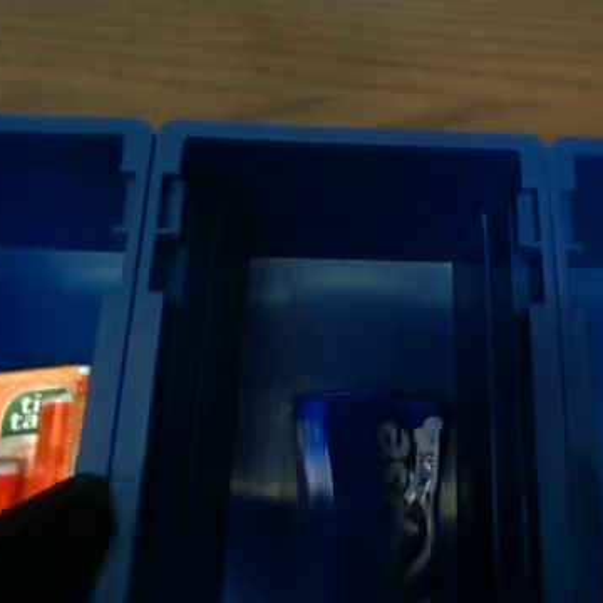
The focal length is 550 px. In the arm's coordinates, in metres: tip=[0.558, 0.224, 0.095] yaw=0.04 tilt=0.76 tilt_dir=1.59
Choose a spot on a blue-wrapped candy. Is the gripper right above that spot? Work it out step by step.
Blue-wrapped candy: at (381, 478)
Going straight down, the gripper lands at: (369, 467)
Gap right in the image: about 0.004 m
Gap up in the image: about -0.003 m
Image right, in the arm's axes = (cos(yaw), sin(yaw)) = (cos(0.04), sin(0.04)) = (0.999, 0.040)
Image up, in the arm's axes = (-sin(yaw), cos(yaw)) = (-0.040, 0.999)
Move = gap right * image right + gap up * image up = 0.004 * (0.999, 0.040) + (-0.003) * (-0.040, 0.999) = (0.004, -0.003) m
Goal = tip + move = (0.558, 0.224) + (0.004, -0.003) = (0.562, 0.221) m
Length of the move = sqrt(0.004^2 + (-0.003)^2) = 0.005 m
Lined up (within 0.02 m)? 0.005 < 0.02, so yes
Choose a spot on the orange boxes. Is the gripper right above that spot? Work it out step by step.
Orange boxes: at (27, 417)
Going straight down, the gripper lands at: (369, 467)
Gap right in the image: about -0.111 m
Gap up in the image: about 0.011 m
Image right, in the arm's axes = (cos(yaw), sin(yaw)) = (cos(0.04), sin(0.04)) = (0.999, 0.040)
Image up, in the arm's axes = (-sin(yaw), cos(yaw)) = (-0.040, 0.999)
Move = gap right * image right + gap up * image up = -0.111 * (0.999, 0.040) + 0.011 * (-0.040, 0.999) = (-0.111, 0.007) m
Goal = tip + move = (0.558, 0.224) + (-0.111, 0.007) = (0.447, 0.231) m
Length of the move = sqrt((-0.111)^2 + 0.007^2) = 0.111 m
Lined up (within 0.02 m)? 0.111 >= 0.02, so no
